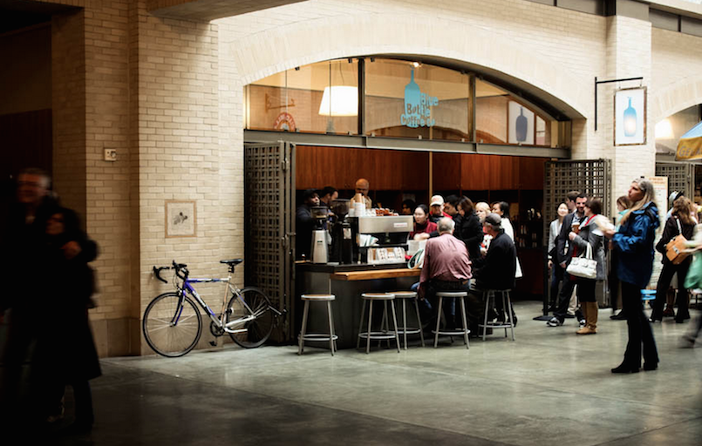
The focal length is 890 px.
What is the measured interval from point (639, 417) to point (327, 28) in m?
7.26

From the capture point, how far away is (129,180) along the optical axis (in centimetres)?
1073

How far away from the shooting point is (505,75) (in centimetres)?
1516

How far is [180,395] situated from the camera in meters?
8.37

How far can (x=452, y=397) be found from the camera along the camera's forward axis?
8.27 metres

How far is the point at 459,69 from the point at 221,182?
5.27 metres

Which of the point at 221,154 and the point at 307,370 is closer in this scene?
the point at 307,370

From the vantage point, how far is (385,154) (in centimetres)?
1784

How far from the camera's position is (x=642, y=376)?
925 centimetres

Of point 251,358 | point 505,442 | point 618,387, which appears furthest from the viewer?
point 251,358

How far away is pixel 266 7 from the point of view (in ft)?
34.8

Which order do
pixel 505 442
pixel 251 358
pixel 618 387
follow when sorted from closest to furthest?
pixel 505 442
pixel 618 387
pixel 251 358

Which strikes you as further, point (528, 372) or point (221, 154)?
point (221, 154)

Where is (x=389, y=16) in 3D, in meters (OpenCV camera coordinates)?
(0.57, -3.10, 13.27)

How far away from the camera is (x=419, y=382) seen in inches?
354

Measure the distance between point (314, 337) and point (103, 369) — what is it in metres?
2.65

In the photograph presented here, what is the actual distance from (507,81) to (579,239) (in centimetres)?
432

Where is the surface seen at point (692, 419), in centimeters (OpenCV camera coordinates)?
(284, 163, 737)

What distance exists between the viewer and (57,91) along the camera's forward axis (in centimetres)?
1090

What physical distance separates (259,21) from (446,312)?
15.1 ft

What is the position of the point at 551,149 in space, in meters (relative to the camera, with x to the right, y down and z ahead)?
(3.76, -1.38, 16.64)

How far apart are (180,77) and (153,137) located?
2.72ft

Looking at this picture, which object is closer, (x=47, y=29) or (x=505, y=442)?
(x=505, y=442)
